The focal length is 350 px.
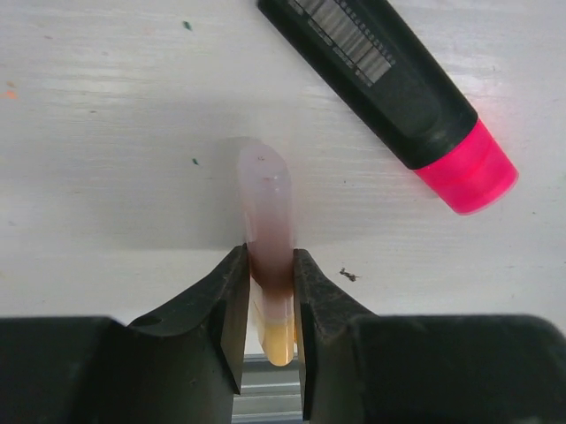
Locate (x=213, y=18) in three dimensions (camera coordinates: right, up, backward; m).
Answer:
(-0.020, 0.056, -0.097)

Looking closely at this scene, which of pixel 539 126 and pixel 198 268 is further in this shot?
pixel 198 268

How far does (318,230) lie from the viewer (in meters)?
0.150

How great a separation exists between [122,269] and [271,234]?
0.074 meters

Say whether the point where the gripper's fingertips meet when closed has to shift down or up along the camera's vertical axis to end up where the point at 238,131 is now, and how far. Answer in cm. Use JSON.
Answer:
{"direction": "up", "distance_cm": 4.6}

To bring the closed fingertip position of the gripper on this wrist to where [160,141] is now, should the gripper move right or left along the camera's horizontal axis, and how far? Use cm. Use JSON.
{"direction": "left", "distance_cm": 3.7}

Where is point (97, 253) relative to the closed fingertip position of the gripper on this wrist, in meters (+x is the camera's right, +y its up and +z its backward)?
(-0.076, 0.000, 0.000)

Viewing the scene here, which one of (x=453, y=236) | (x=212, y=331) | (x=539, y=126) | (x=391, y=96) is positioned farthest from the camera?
(x=453, y=236)

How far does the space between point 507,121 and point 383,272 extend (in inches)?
3.32

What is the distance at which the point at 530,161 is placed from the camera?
136 mm

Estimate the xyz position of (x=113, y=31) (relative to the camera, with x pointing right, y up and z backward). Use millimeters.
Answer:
(-49, 53, -97)

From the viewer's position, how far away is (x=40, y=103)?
0.108m

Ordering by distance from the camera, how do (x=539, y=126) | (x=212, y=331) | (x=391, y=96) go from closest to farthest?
(x=212, y=331)
(x=391, y=96)
(x=539, y=126)

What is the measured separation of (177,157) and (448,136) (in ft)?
0.300

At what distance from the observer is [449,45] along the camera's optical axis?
4.18 inches

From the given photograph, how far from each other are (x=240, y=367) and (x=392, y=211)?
86mm

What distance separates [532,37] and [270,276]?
12.2cm

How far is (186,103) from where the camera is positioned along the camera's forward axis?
0.112m

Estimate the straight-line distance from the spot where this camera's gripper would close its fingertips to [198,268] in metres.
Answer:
0.037

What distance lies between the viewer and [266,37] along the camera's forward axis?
0.101 metres

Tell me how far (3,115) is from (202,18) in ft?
0.236

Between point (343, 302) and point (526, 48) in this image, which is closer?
point (343, 302)

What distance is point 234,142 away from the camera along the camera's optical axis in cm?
12.2

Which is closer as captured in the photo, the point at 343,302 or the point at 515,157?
the point at 343,302

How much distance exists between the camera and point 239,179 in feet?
0.429

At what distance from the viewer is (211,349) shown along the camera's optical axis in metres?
0.078

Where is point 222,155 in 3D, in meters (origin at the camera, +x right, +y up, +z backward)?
(-0.023, 0.022, -0.124)
